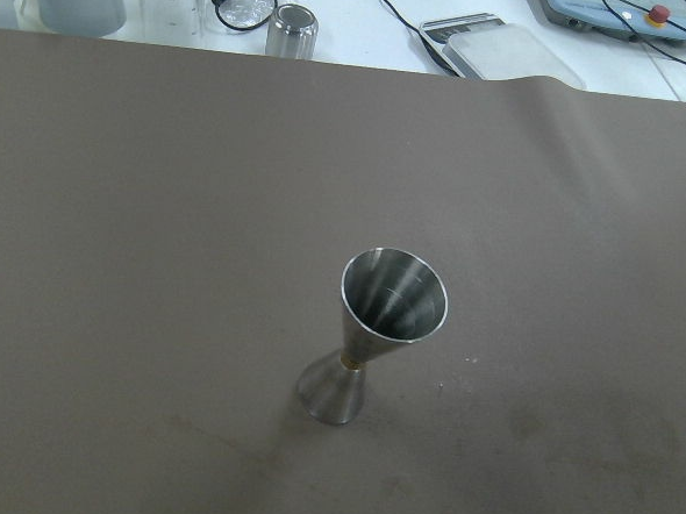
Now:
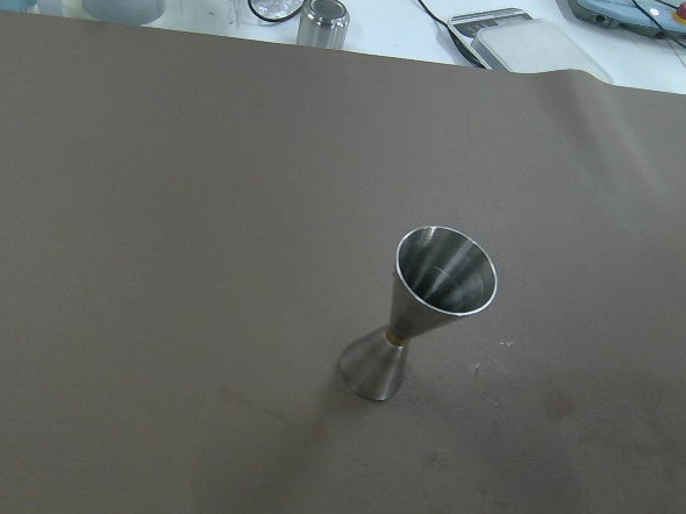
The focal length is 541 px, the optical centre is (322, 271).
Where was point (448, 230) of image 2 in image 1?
[396, 251]
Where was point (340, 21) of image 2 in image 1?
[308, 29]
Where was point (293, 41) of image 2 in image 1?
[261, 50]
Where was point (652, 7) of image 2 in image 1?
[625, 10]
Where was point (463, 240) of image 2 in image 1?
[412, 260]
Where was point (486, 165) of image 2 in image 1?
[453, 176]
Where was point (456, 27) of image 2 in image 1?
[428, 33]
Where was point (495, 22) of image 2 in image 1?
[467, 28]
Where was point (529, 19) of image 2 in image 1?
[501, 24]
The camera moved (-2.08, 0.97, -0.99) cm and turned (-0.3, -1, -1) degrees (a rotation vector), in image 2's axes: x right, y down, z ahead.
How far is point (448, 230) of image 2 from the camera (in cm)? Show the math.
Match in image 1: (396, 251)
Lens distortion: small
Corrected for the turn = (396, 251) rotated by (0.3, 1, 1) degrees = (406, 249)
Shift in x = 406 − 448 = -42 px
Pixels from centre = 406 − 322 = 84 px
Depth = (focal length × move right − pixels from centre × move ahead) ÷ shift = (541 × (-2.08) − 84 × (-0.99)) ÷ (-42) = (-1125.28 − (-83.16)) ÷ (-42) = -1042.12 ÷ (-42) = 24.8 cm
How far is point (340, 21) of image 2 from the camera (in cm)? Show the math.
Match in image 1: (308, 29)
Lens distortion: small
Corrected for the turn = (308, 29) rotated by (0.3, 1, 1) degrees = (322, 26)
Shift in x = 322 − 340 = -18 px
Pixels from centre = 322 − 322 = 0 px
Depth = (focal length × move right − pixels from centre × move ahead) ÷ shift = (541 × (-2.08) − 0 × (-0.99)) ÷ (-18) = (-1125.28 − 0) ÷ (-18) = -1125.28 ÷ (-18) = 62.5 cm
